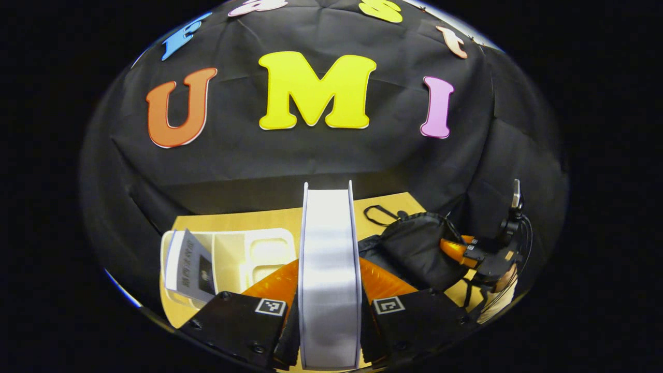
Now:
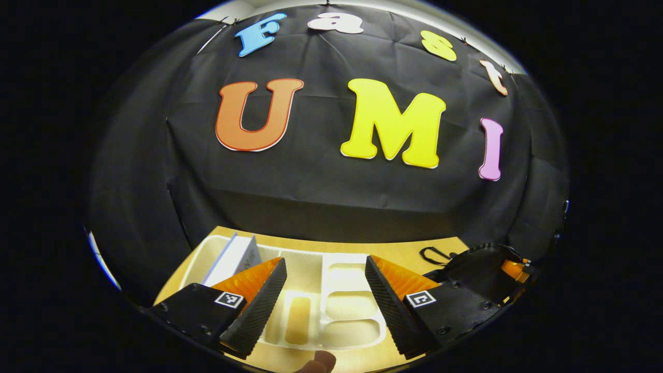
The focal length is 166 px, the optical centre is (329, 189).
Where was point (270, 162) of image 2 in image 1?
[199, 150]
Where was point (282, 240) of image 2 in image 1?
[232, 216]
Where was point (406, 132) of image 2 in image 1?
[327, 96]
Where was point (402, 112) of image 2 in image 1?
[320, 77]
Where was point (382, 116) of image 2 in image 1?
[297, 85]
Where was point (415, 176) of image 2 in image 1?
[344, 139]
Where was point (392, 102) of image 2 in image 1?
[308, 69]
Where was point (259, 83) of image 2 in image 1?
[178, 81]
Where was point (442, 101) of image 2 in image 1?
[371, 61]
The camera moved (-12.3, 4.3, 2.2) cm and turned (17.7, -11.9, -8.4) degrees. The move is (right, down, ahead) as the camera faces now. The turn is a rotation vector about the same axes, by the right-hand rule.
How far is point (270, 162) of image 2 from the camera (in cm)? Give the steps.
Same point in image 1: (199, 150)
Lens distortion: too large to triangulate
Estimated depth ≈ 48.6 cm
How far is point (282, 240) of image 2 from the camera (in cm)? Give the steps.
Same point in image 1: (232, 216)
Lens distortion: too large to triangulate
Estimated depth ≈ 56.4 cm
